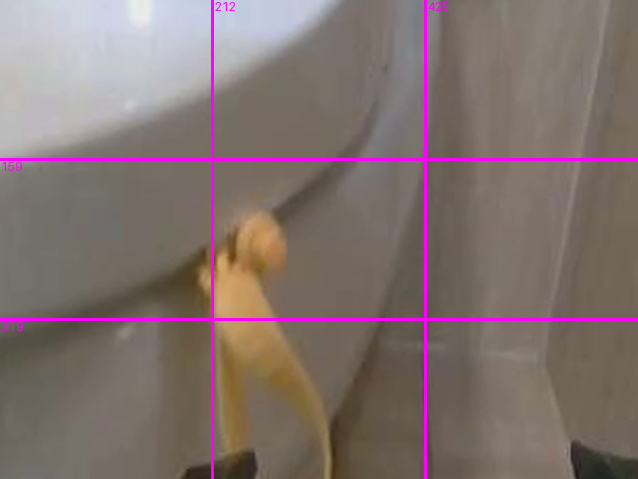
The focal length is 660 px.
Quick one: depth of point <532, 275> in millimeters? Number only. 861
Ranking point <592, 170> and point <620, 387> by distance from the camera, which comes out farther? point <592, 170>
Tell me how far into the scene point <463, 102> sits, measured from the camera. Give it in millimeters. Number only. 824
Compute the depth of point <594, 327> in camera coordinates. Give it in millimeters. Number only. 804
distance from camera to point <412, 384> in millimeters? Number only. 875
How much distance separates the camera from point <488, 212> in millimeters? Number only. 850
